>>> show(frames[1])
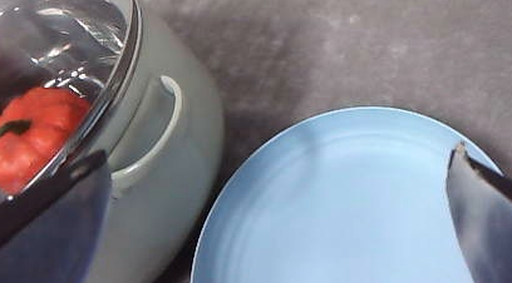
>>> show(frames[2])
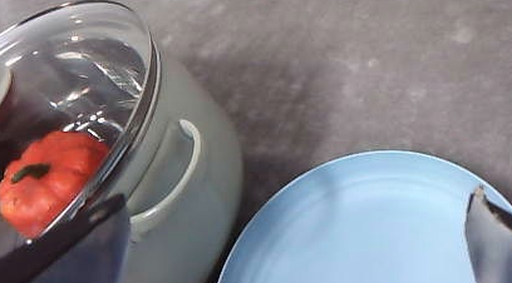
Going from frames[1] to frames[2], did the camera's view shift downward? No.
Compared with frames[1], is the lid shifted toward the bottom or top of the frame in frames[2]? Bottom.
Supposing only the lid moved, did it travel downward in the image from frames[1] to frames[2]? Yes.
